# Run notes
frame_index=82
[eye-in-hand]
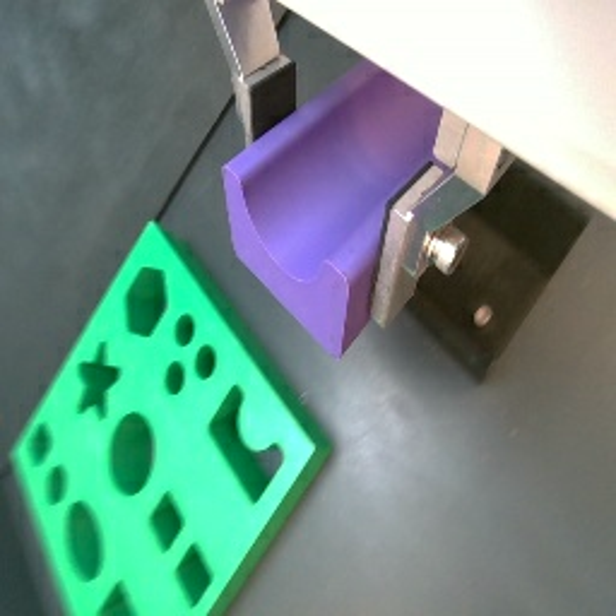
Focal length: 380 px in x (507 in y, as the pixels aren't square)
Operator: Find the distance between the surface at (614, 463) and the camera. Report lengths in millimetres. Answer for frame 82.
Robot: 244 mm.
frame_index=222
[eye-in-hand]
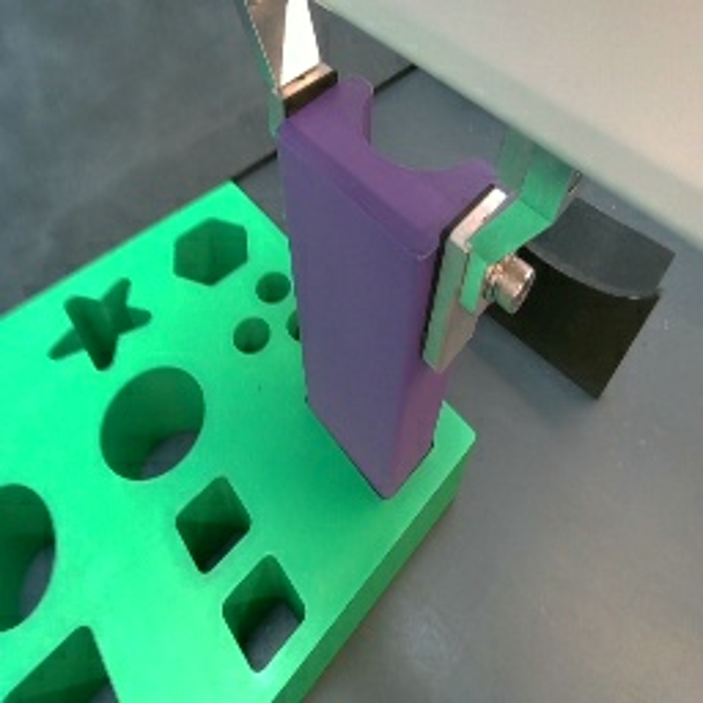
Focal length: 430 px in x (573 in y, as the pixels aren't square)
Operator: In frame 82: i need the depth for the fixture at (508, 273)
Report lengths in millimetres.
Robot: 280 mm.
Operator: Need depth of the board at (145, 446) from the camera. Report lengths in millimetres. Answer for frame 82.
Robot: 371 mm.
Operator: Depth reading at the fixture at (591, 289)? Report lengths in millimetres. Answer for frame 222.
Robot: 268 mm.
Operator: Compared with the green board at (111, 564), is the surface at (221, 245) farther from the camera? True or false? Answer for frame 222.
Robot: True.
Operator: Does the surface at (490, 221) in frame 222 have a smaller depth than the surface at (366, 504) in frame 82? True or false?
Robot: True.
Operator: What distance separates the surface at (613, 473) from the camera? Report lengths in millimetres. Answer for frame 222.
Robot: 271 mm.
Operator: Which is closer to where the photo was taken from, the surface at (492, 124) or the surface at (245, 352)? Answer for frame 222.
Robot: The surface at (245, 352).
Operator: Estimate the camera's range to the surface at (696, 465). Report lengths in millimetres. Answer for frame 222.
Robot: 274 mm.
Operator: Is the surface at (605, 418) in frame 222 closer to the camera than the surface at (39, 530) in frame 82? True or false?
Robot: True.
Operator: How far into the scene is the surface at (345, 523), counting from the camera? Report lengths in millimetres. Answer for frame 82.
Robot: 299 mm.
